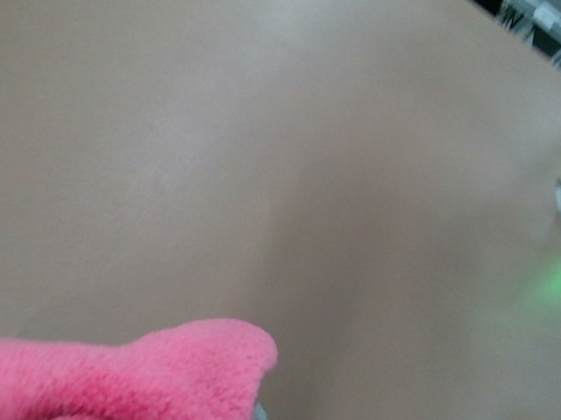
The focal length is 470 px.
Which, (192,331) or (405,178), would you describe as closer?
(192,331)

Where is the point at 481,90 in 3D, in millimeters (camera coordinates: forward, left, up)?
(875, -361, 215)

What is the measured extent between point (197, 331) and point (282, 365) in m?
0.195

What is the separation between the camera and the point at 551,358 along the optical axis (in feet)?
1.705

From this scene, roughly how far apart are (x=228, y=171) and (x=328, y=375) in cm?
20.4

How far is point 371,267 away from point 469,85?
1.775 ft

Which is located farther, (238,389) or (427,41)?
(427,41)

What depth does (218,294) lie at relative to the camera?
1.177 ft

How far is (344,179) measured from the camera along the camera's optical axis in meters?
0.522

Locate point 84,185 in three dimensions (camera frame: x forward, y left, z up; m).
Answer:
(0.357, 0.154, 0.019)

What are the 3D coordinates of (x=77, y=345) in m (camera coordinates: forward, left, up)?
(0.164, 0.075, -0.050)

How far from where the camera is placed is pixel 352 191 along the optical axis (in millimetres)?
518

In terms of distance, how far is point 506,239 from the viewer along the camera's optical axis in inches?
24.25

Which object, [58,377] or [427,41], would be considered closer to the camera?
[58,377]

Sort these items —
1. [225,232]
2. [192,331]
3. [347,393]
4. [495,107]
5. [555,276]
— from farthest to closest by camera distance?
1. [495,107]
2. [555,276]
3. [225,232]
4. [347,393]
5. [192,331]

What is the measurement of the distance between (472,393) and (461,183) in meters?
0.302

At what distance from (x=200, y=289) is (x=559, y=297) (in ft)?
1.583

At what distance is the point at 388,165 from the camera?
1.910 feet

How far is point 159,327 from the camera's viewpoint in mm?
320

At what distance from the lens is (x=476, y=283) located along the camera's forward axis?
0.530m

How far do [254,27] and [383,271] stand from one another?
365mm

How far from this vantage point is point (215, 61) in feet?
1.750

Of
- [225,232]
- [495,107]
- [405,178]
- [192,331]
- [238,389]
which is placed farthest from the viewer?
[495,107]
